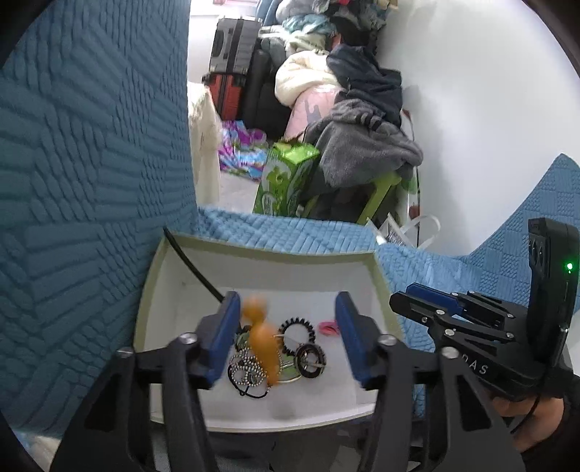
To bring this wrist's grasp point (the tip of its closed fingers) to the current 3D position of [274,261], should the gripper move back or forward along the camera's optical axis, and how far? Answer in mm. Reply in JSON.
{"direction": "forward", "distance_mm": 105}

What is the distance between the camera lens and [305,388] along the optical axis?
0.232 m

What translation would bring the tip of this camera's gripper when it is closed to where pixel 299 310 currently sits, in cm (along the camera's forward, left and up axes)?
(16.9, -1.7, -6.4)

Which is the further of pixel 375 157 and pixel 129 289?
pixel 375 157

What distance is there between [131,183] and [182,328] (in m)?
0.186

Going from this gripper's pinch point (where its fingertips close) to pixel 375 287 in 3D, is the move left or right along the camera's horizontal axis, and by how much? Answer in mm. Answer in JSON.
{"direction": "right", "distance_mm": 104}

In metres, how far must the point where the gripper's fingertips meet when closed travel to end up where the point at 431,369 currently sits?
0.090

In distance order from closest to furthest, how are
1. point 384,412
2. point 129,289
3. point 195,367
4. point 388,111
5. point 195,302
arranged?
point 384,412 < point 195,367 < point 129,289 < point 195,302 < point 388,111

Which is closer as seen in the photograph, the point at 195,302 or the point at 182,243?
the point at 182,243

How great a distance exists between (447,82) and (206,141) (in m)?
0.977

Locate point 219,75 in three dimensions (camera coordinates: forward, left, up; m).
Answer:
(1.041, 0.411, 0.993)

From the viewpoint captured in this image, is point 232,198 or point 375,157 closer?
point 375,157

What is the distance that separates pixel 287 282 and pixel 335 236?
0.167 m

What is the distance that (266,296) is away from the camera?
0.301 metres

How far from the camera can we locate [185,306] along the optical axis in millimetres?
262

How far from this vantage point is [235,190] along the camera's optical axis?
1.040m

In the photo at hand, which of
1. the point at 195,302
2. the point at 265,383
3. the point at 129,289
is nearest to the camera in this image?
the point at 129,289

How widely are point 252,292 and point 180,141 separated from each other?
22.1cm

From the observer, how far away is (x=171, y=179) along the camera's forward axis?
0.227 metres

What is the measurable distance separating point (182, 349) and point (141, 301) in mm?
119

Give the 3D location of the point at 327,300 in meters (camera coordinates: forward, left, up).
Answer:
(0.319, -0.061, -0.091)

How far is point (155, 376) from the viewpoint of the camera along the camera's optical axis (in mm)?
61

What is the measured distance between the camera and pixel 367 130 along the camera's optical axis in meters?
0.626

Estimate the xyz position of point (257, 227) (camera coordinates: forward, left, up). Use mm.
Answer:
(383, 50, 22)

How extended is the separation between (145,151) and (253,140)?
1.233 metres

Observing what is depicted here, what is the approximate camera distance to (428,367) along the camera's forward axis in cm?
6.1

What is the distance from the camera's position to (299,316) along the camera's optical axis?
29.3 cm
